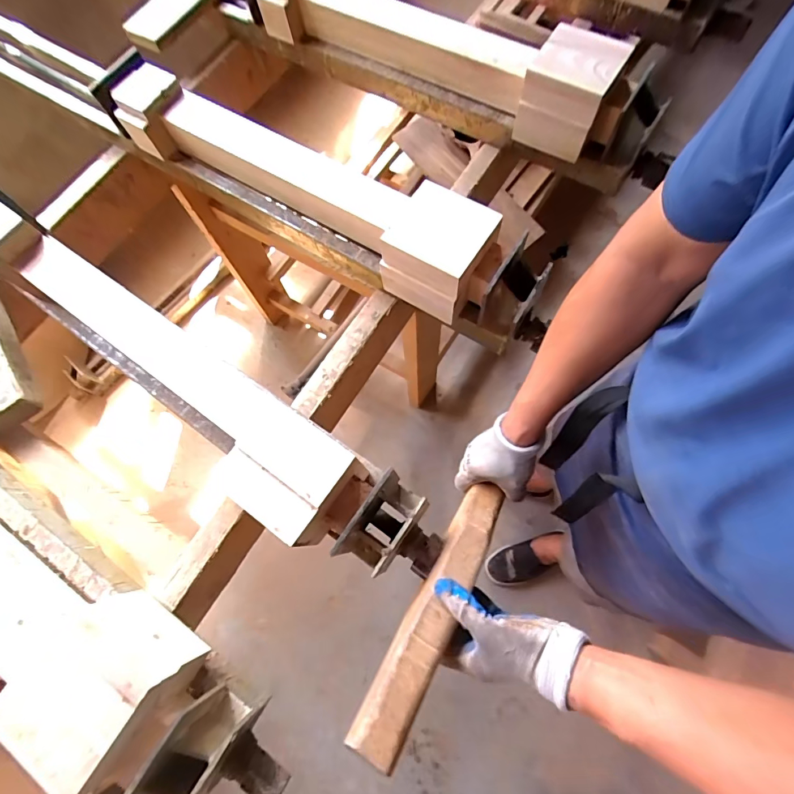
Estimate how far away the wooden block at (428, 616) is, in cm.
46.7
